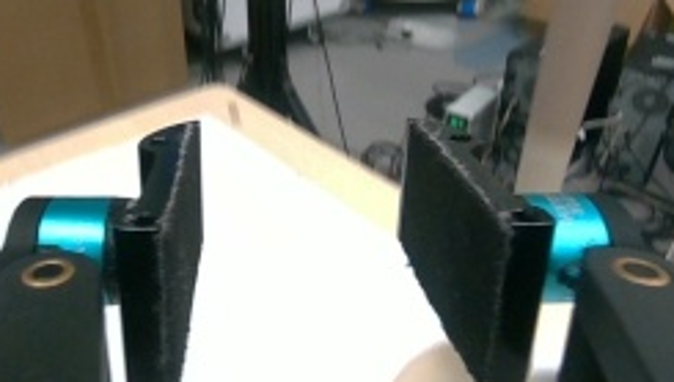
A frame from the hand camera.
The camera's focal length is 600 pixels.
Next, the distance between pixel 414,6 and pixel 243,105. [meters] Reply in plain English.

About 2.44 m.

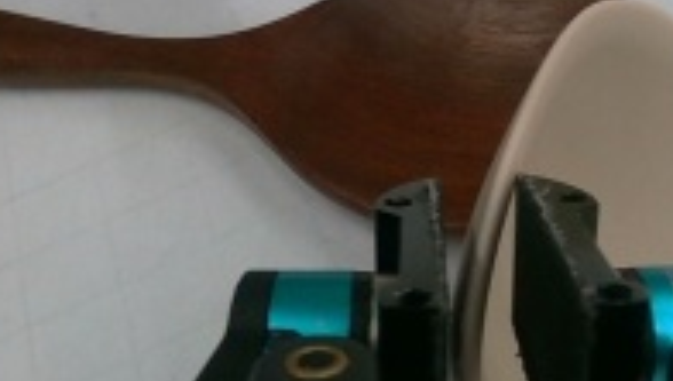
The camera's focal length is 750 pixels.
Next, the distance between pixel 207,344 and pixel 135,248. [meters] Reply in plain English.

About 0.03 m.

